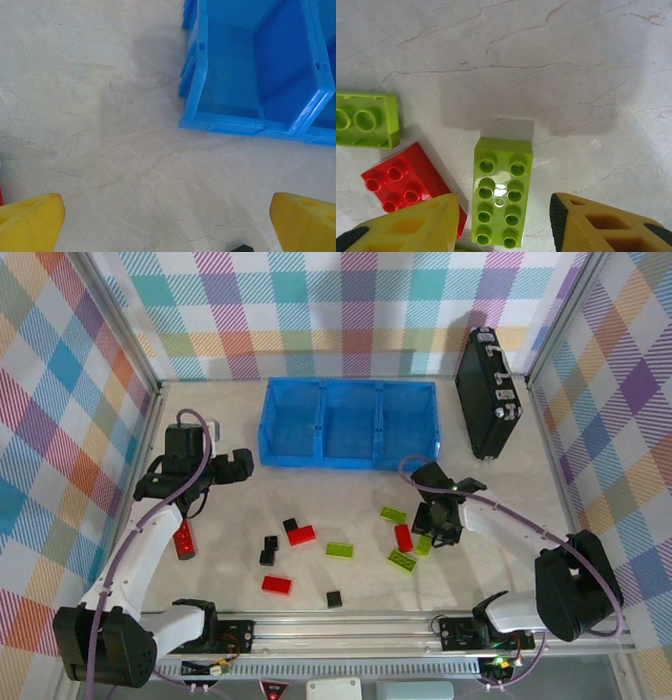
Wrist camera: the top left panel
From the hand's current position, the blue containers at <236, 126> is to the right.
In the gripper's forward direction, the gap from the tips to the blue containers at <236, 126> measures 17.5 centimetres.
